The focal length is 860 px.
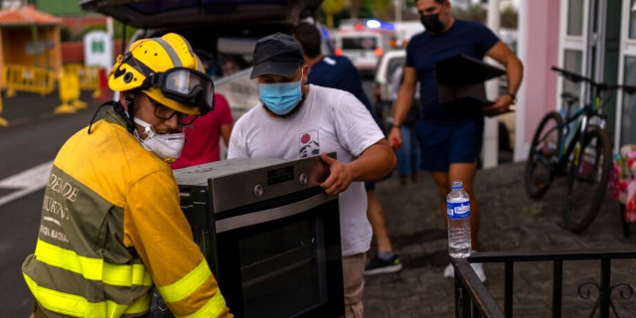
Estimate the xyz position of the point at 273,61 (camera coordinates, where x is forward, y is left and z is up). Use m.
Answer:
(3.54, 0.18, 0.40)

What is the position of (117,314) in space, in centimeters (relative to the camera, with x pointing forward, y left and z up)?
(266, 62, -48)

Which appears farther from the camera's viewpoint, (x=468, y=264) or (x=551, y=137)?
(x=551, y=137)

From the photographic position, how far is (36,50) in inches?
1417

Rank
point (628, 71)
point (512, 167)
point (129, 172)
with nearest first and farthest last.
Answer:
point (129, 172)
point (628, 71)
point (512, 167)

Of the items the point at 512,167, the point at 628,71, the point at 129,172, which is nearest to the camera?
the point at 129,172

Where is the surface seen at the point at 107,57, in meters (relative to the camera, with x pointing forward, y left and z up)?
(38.28, 9.34, 4.53)

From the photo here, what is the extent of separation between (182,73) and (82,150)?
0.40 metres

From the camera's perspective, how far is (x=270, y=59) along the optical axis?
11.6 ft

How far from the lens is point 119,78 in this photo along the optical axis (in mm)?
2717

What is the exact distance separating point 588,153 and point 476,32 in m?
1.93

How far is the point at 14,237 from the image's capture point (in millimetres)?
8586

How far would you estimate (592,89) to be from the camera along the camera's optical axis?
7453mm

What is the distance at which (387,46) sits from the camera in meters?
36.6

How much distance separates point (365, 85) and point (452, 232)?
89.5 ft

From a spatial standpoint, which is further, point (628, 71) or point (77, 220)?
point (628, 71)

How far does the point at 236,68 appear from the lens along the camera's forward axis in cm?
782

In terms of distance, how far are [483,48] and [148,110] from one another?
11.5 feet

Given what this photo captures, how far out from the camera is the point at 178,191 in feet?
8.83

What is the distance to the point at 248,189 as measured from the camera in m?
2.92

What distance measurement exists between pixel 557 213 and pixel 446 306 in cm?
255

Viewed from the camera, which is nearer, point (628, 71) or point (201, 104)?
point (201, 104)

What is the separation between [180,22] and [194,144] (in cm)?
185
